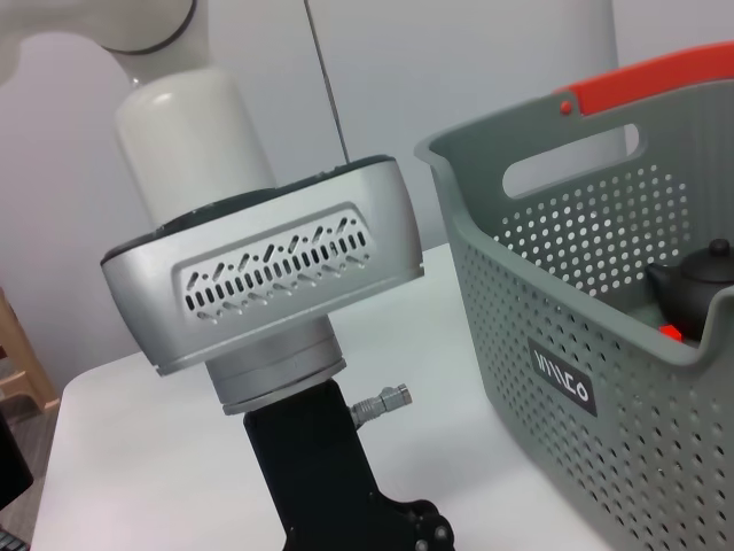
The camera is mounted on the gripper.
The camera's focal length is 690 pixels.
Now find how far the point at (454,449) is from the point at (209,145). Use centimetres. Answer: 27.3 cm.
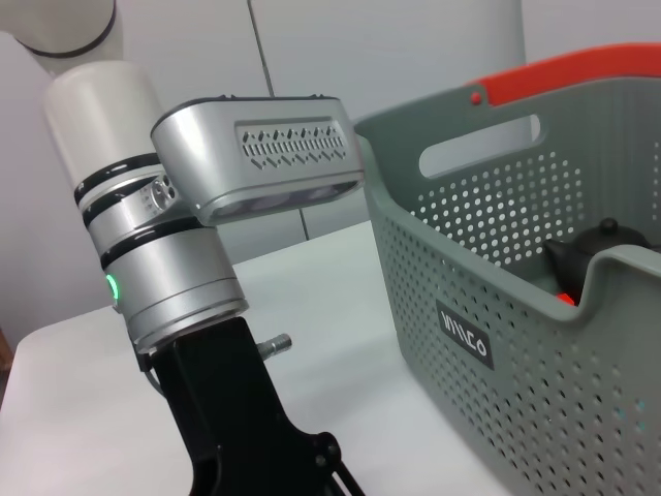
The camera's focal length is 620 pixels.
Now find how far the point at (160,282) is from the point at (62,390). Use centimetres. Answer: 35.3 cm.
